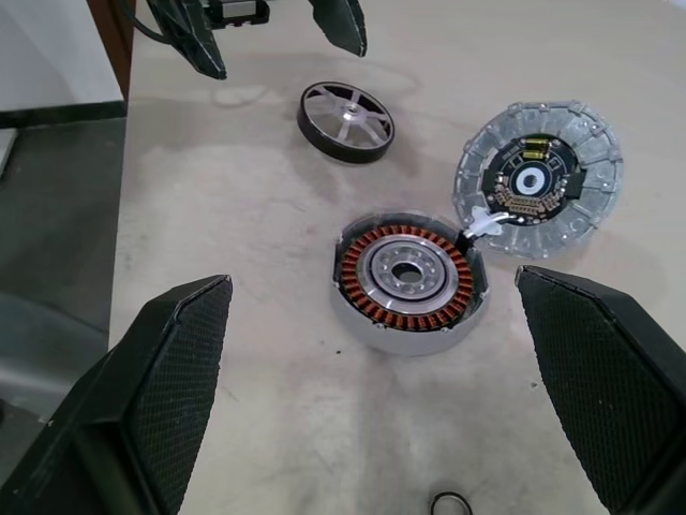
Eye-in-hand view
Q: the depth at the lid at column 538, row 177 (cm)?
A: 24.1 cm
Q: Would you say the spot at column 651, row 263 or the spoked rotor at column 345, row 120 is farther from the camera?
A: The spoked rotor at column 345, row 120
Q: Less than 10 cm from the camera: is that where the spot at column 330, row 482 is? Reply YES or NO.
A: NO
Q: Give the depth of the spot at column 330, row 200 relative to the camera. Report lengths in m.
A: 0.316 m
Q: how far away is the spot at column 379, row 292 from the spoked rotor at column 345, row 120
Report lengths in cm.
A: 16.9 cm
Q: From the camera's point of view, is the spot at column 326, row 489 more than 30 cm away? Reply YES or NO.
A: NO
